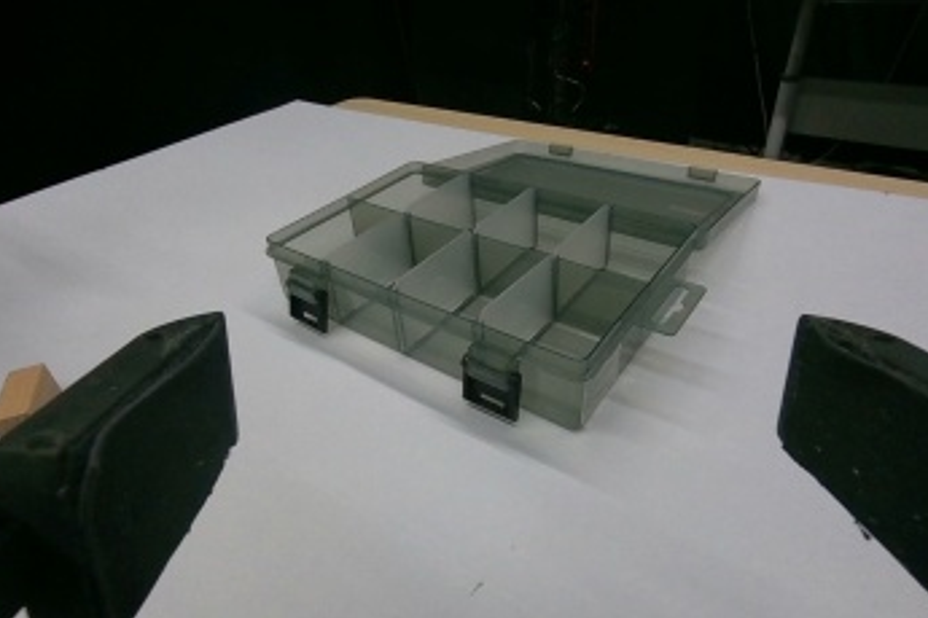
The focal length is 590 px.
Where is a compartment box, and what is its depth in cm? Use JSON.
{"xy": [496, 261], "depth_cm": 31.1}
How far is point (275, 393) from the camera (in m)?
0.28
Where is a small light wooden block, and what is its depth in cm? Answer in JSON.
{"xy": [33, 388], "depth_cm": 25.8}
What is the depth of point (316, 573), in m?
0.20
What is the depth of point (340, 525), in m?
0.22
